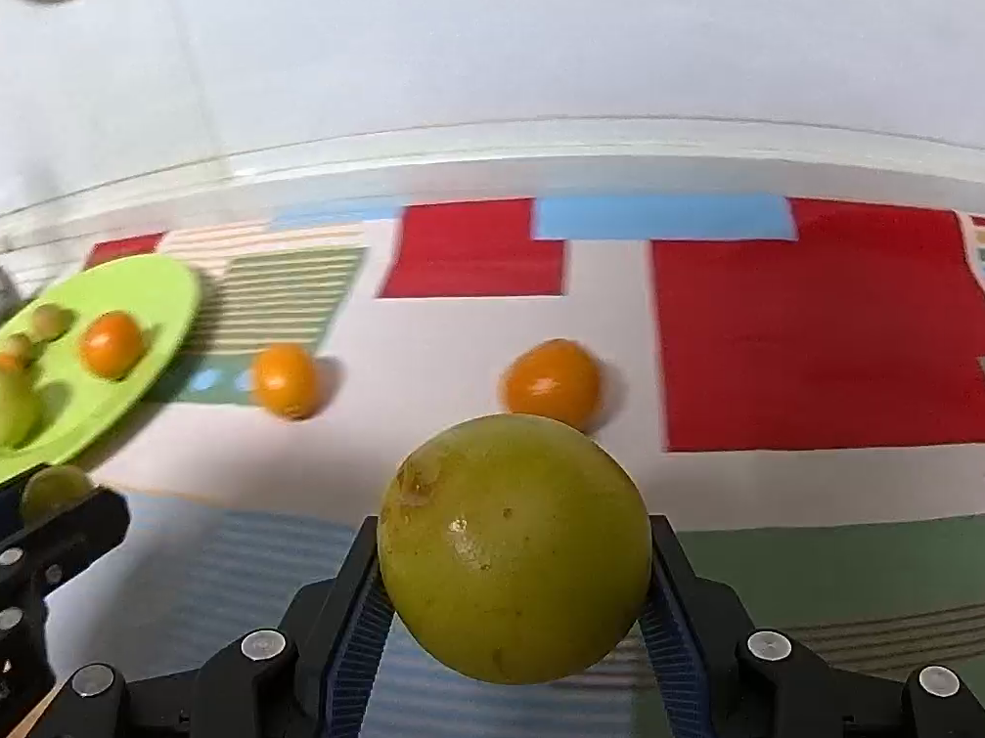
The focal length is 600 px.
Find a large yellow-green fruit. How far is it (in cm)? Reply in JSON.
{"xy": [514, 540], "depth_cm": 8.8}
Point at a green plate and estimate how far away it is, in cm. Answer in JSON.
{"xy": [155, 288], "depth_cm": 35.1}
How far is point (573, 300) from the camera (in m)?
0.316
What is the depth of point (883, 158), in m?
0.327
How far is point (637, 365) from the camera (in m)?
0.274
